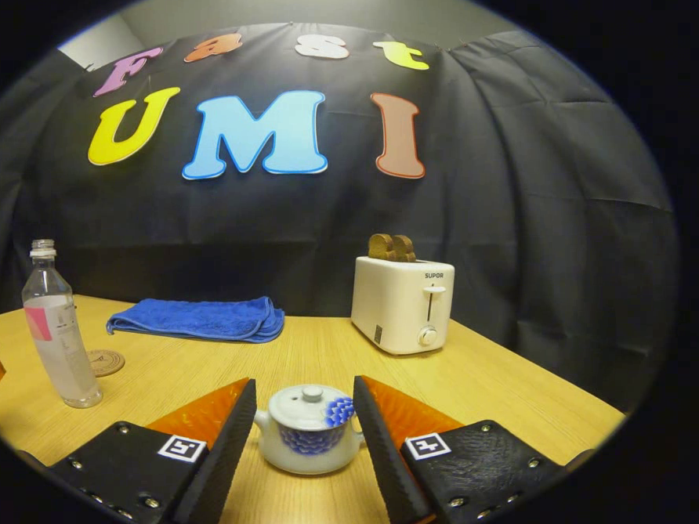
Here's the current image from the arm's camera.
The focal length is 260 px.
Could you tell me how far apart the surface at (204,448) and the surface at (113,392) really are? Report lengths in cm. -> 24.7 cm
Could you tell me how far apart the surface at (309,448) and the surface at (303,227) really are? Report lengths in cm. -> 49.4 cm
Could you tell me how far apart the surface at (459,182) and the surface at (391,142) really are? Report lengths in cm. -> 22.7 cm
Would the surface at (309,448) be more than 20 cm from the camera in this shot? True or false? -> False
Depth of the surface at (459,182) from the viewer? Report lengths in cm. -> 63.7 cm
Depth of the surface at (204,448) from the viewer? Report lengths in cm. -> 5.1 cm
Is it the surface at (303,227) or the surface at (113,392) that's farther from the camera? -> The surface at (303,227)
